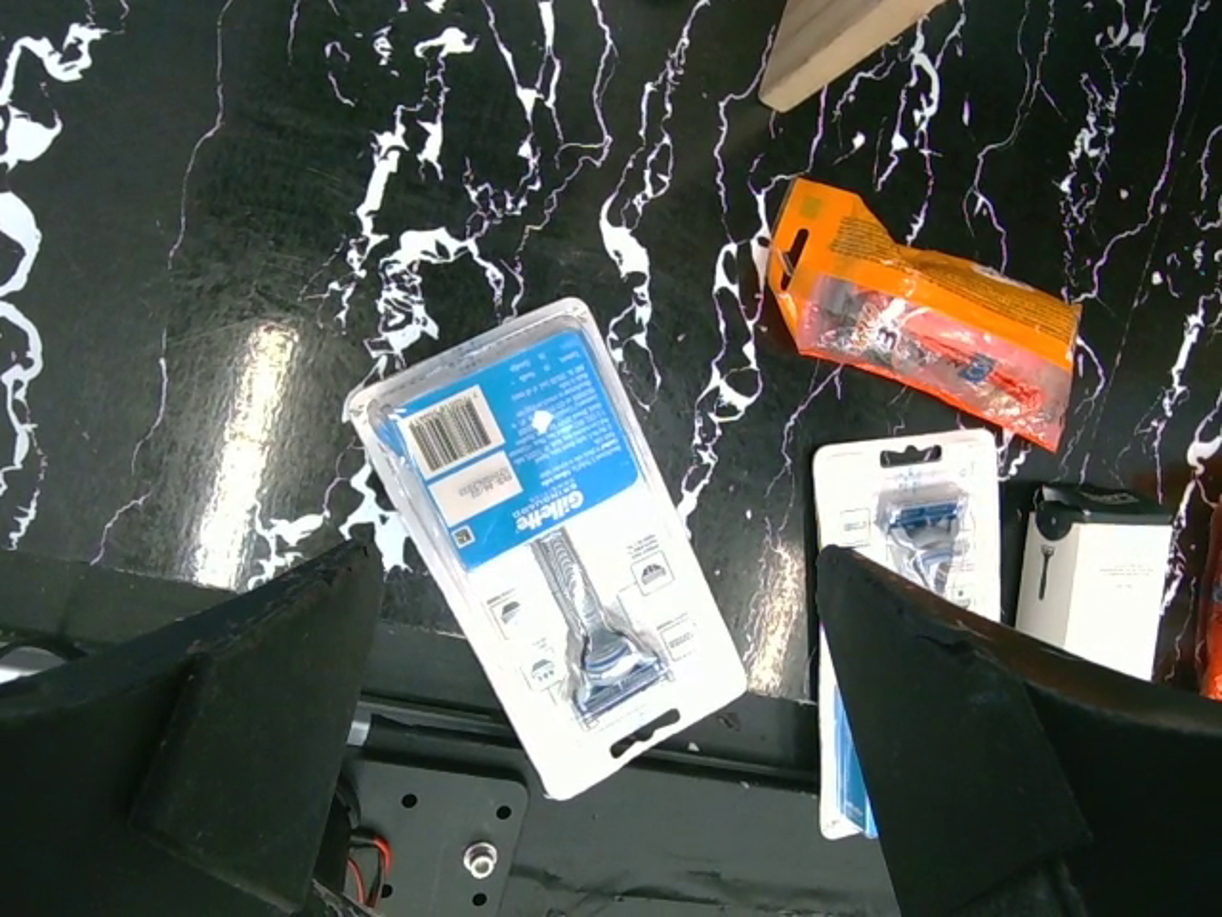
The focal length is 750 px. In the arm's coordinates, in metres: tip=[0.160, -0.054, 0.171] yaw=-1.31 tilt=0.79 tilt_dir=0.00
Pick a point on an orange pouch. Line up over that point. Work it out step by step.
Orange pouch: at (936, 323)
Where the gripper would land: (510, 475)
Gap right in the picture ~ 0.184 m
Gap up in the picture ~ 0.065 m
Picture right, in the arm's axes = (cos(yaw), sin(yaw)) = (cos(-1.31), sin(-1.31)) = (0.258, -0.966)
Picture up, in the arm's axes = (-sin(yaw), cos(yaw)) = (0.966, 0.258)
Move = gap right * picture right + gap up * picture up = 0.184 * (0.258, -0.966) + 0.065 * (0.966, 0.258) = (0.110, -0.161) m
Target = tip + move = (0.160, -0.054) + (0.110, -0.161) = (0.270, -0.215) m
Length of the move = sqrt(0.110**2 + (-0.161)**2) = 0.195 m
Lined up before the move (within 0.02 m)? 0.195 >= 0.02, so no
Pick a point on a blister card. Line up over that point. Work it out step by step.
Blister card: at (506, 447)
Where the gripper would land: (510, 475)
Gap right in the picture ~ -0.002 m
Gap up in the picture ~ 0.011 m
Picture right, in the arm's axes = (cos(yaw), sin(yaw)) = (cos(-1.31), sin(-1.31)) = (0.258, -0.966)
Picture up, in the arm's axes = (-sin(yaw), cos(yaw)) = (0.966, 0.258)
Move = gap right * picture right + gap up * picture up = -0.002 * (0.258, -0.966) + 0.011 * (0.966, 0.258) = (0.010, 0.005) m
Target = tip + move = (0.160, -0.054) + (0.010, 0.005) = (0.170, -0.049) m
Length of the move = sqrt(0.010**2 + 0.005**2) = 0.011 m
Lined up before the move (within 0.02 m)? 0.011 < 0.02, so yes
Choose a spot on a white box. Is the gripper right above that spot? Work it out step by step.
White box: at (1096, 554)
Where the gripper would land: (510, 475)
Gap right in the picture ~ 0.276 m
Gap up in the picture ~ -0.041 m
Picture right, in the arm's axes = (cos(yaw), sin(yaw)) = (cos(-1.31), sin(-1.31)) = (0.258, -0.966)
Picture up, in the arm's axes = (-sin(yaw), cos(yaw)) = (0.966, 0.258)
Move = gap right * picture right + gap up * picture up = 0.276 * (0.258, -0.966) + (-0.041) * (0.966, 0.258) = (0.032, -0.277) m
Target = tip + move = (0.160, -0.054) + (0.032, -0.277) = (0.192, -0.331) m
Length of the move = sqrt(0.032**2 + (-0.277)**2) = 0.279 m
Lined up (within 0.02 m)? 0.279 >= 0.02, so no
